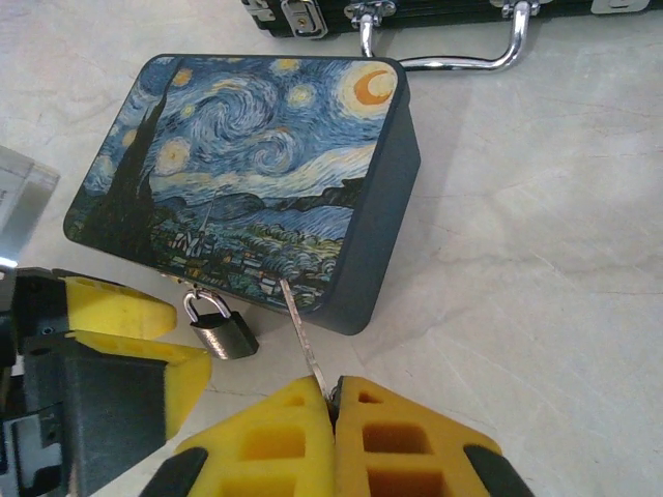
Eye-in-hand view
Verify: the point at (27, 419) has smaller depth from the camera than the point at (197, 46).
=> yes
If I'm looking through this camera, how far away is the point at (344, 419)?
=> around 0.071 meters
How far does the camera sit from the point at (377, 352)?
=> around 0.222 meters
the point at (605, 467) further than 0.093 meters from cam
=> yes
